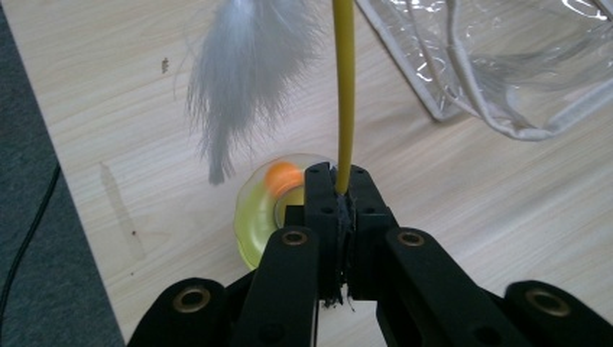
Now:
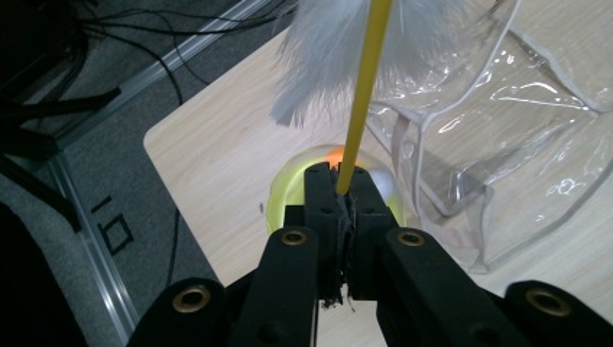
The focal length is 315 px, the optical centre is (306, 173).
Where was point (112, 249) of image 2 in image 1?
out of view
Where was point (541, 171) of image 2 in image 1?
[558, 89]
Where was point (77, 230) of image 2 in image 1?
out of view
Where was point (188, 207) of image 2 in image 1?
[35, 42]
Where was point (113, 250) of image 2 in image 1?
out of view
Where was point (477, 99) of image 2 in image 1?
out of view
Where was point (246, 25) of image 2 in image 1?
out of view
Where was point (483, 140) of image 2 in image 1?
[494, 39]
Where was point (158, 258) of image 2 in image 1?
[20, 206]
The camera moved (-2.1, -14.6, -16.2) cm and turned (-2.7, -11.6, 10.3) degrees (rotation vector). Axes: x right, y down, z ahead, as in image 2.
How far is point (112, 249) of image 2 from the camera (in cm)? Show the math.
Same point in image 1: out of view, so can't triangulate
Depth ≈ 119.4 cm
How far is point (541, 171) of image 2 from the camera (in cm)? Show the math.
Same point in image 1: (558, 89)
Lens distortion: small
With the camera's turn undone = (558, 89) rotated by (2.7, 11.6, -10.3) degrees = (664, -8)
Shift in y = -8 - 171 = -179 px
Pixels from centre = -8 - 173 = -181 px
Depth = (focal length × move down - pixels from centre × move ahead) / shift = (315 × (-14.6) - (-181) × (-16.2)) / (-179) = (-4599 - 2932.2) / (-179) = -7531.2 / (-179) = 42.1 cm
